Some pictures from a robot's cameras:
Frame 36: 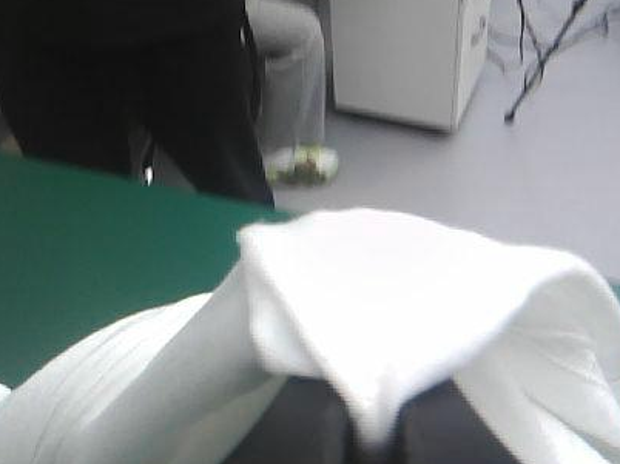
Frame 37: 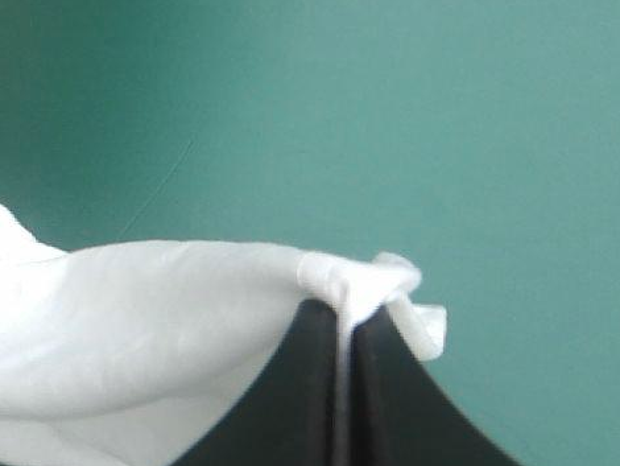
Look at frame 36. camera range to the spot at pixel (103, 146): 1.27 metres.
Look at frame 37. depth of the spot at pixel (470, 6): 0.31 metres.
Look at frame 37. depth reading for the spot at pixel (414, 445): 0.08 metres.
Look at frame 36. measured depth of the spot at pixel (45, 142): 1.23 metres.
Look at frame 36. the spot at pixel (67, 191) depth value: 0.92 metres.
